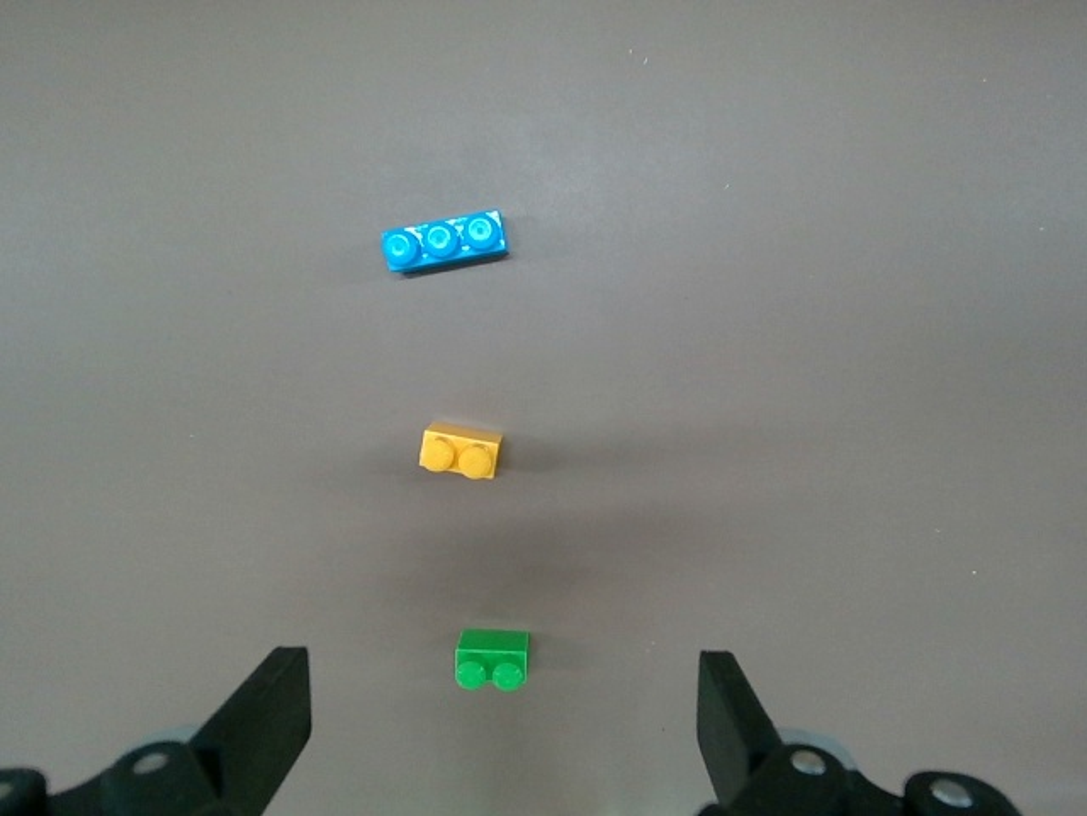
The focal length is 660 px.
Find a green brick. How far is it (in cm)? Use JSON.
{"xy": [493, 655], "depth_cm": 58.1}
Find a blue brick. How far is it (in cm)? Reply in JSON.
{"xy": [462, 238], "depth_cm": 50.8}
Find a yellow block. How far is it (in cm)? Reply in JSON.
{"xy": [454, 449], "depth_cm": 54.3}
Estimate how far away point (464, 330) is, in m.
0.564
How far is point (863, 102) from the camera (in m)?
0.530
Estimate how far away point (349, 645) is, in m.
0.619
